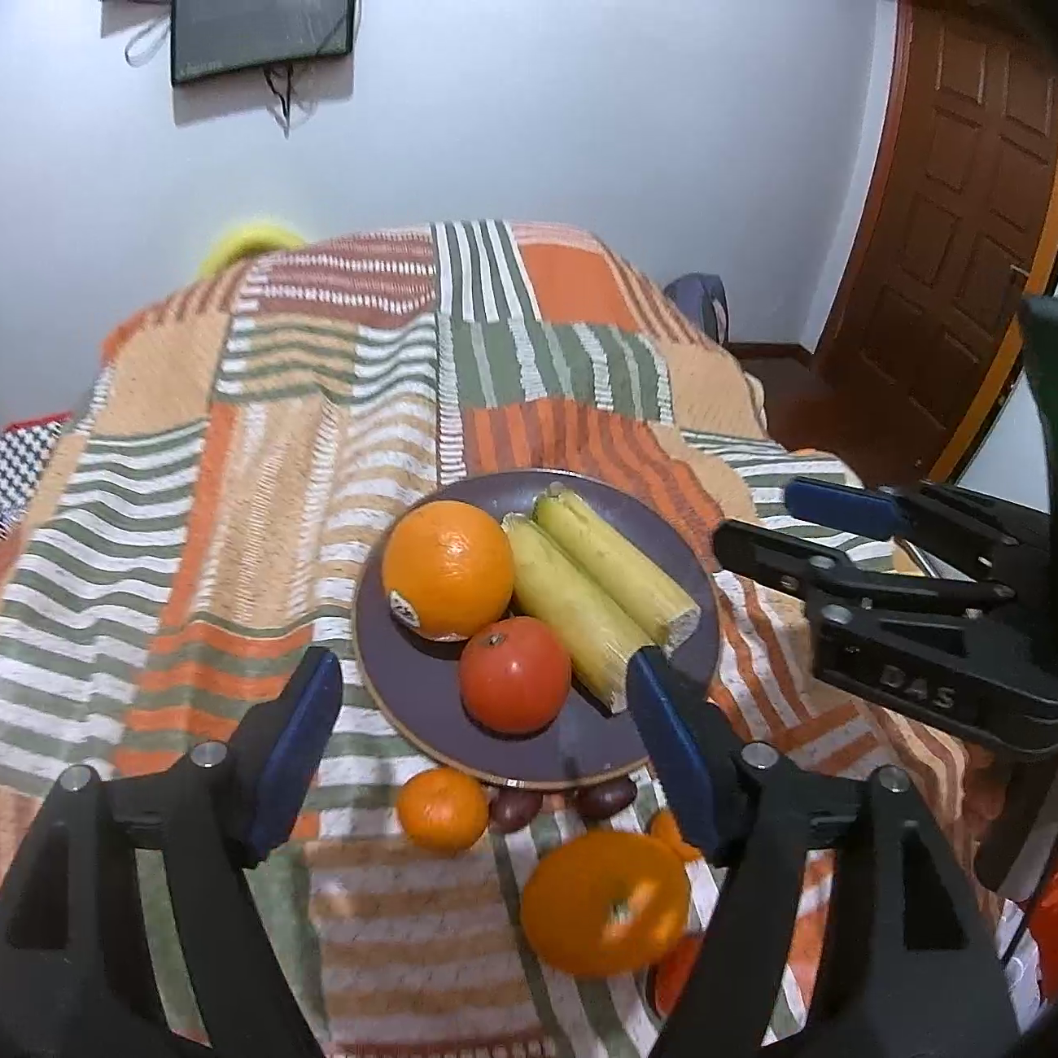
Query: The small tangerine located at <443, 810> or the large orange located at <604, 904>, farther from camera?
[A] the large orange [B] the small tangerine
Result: [B] the small tangerine
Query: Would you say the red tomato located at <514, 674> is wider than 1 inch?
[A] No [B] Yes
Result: [B] Yes
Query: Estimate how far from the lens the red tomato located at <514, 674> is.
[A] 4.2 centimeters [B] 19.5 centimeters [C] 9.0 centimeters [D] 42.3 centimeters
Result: [B] 19.5 centimeters
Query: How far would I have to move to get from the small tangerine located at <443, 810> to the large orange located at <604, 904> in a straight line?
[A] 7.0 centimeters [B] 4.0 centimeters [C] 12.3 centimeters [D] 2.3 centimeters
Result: [A] 7.0 centimeters
